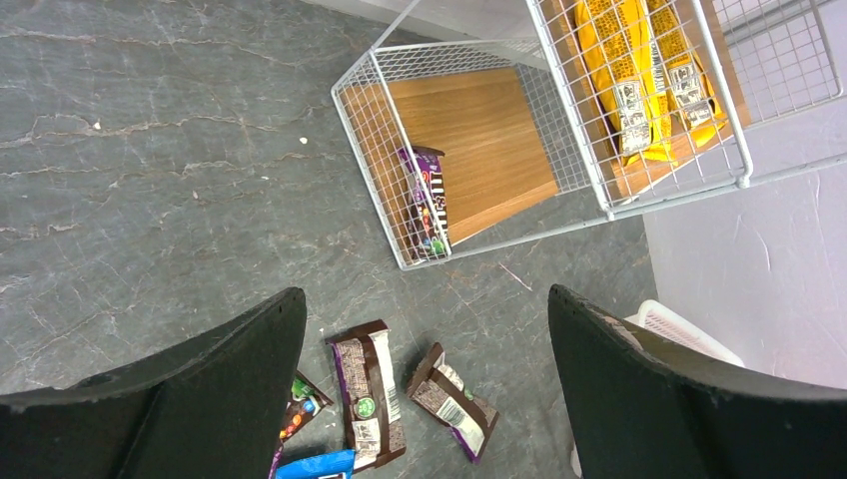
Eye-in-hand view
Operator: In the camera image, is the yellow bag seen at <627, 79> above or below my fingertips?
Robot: The yellow bag seen at <627, 79> appears above the fingertips in the camera image.
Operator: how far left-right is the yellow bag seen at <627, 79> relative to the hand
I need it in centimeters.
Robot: 11.7 cm to the right, approximately.
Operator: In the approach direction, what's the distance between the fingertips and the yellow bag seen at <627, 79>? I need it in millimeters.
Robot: Still 149 mm.
